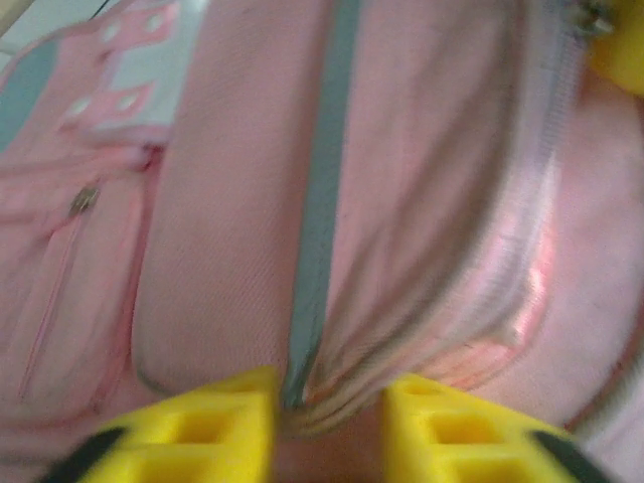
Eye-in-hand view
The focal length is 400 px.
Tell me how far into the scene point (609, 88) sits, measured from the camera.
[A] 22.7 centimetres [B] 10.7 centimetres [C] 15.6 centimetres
B
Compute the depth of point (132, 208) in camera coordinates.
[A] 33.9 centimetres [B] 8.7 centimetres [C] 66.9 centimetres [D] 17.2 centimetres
D
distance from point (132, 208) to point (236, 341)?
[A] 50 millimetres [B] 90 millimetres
B
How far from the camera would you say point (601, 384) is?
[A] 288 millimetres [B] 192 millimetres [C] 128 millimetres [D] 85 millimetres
D
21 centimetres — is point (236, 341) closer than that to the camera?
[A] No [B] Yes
B
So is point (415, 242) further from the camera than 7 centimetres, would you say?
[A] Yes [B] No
A
